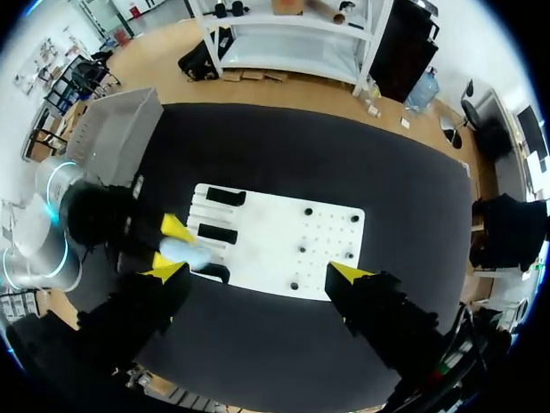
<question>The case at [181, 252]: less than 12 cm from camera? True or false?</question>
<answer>false</answer>
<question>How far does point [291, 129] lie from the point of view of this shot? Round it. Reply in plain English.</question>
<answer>Around 33 cm.</answer>
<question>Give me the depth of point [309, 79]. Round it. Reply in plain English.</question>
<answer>122 cm, roughly.</answer>
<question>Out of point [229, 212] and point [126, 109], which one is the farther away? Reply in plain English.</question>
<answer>Point [126, 109] is further away.</answer>
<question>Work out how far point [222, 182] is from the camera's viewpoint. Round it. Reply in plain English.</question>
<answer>Maybe 32 cm.</answer>
